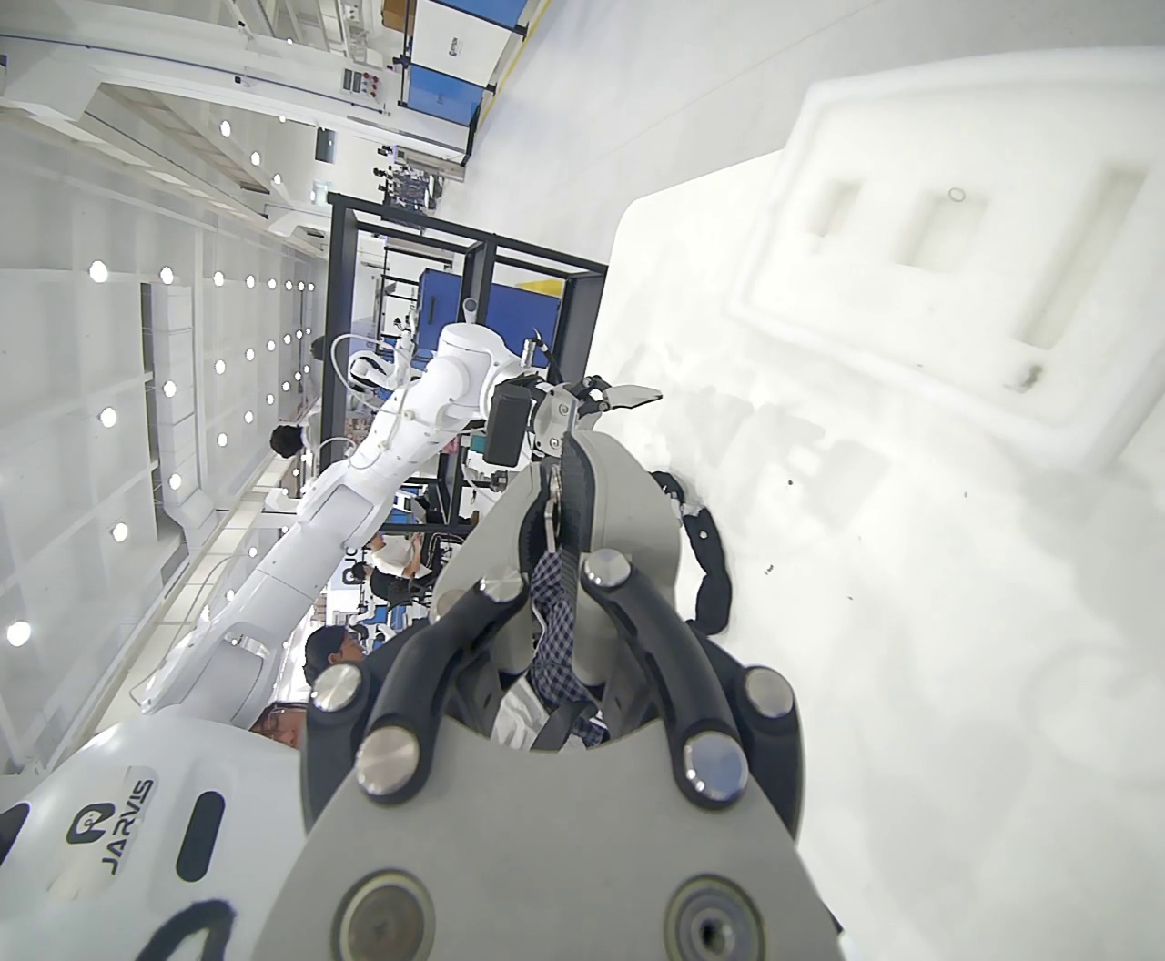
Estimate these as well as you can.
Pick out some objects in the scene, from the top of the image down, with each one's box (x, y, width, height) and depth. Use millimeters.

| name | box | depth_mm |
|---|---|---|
| blue panel | [407, 65, 77, 61] | 4369 |
| black metal frame | [319, 193, 288, 322] | 1157 |
| blue panel | [417, 269, 142, 89] | 2121 |

